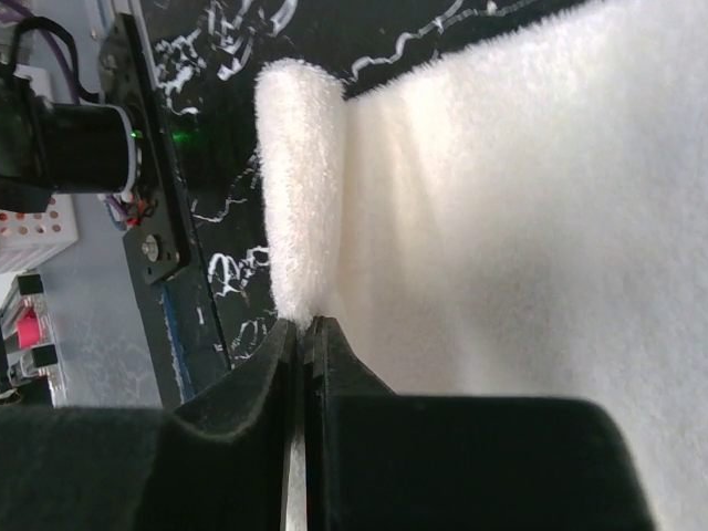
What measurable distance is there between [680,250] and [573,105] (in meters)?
0.049

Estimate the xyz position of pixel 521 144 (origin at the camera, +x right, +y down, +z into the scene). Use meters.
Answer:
(0.052, -0.038, 0.153)

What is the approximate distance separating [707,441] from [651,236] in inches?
2.16

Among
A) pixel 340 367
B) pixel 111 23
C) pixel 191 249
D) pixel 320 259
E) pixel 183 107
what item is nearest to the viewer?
pixel 340 367

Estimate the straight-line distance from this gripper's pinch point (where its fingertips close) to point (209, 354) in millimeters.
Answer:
201

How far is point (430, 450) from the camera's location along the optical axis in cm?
3.2

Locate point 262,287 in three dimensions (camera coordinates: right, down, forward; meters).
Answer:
(-0.051, 0.012, 0.264)

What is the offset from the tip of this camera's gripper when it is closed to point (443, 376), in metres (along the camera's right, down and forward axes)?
(0.048, 0.022, 0.028)

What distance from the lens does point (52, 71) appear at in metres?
0.514

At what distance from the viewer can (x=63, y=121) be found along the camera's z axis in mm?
299

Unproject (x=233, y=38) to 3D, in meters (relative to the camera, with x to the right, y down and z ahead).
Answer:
(-0.065, -0.122, 0.255)

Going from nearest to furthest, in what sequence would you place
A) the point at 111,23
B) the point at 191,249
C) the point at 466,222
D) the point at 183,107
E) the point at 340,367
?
the point at 340,367 < the point at 466,222 < the point at 183,107 < the point at 191,249 < the point at 111,23

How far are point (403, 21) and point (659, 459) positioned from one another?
0.164m

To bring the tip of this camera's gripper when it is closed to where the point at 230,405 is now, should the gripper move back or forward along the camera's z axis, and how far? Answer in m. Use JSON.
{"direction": "back", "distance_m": 0.071}

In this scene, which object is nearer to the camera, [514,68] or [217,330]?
[514,68]

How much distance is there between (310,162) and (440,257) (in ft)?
0.211

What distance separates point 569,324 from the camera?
0.146 metres

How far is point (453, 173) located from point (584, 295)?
59 millimetres

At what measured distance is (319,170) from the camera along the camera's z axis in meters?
0.138

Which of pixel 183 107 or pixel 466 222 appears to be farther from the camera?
pixel 183 107

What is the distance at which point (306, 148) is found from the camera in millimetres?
136

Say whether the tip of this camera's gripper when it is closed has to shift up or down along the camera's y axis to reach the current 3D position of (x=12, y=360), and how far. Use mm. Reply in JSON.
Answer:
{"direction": "down", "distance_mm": 150}

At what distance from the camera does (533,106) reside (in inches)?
5.85

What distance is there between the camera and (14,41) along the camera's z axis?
0.317 m

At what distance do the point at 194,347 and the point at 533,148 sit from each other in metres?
0.274

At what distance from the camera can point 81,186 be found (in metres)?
0.314

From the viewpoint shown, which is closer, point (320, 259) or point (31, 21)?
point (320, 259)
